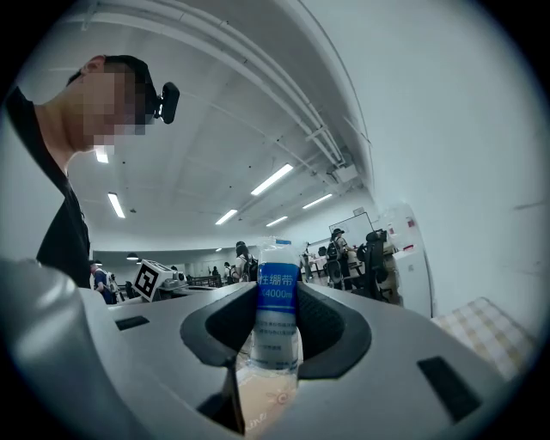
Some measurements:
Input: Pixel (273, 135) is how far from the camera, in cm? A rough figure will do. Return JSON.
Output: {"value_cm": 267}
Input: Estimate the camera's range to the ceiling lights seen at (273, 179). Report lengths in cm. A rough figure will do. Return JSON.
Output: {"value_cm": 281}
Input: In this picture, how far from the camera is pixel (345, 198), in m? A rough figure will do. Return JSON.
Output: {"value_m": 5.22}
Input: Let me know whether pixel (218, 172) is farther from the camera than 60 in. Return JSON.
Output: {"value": true}
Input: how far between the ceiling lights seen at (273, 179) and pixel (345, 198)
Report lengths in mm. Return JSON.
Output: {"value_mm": 3899}
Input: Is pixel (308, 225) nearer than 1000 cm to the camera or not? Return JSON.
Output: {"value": true}
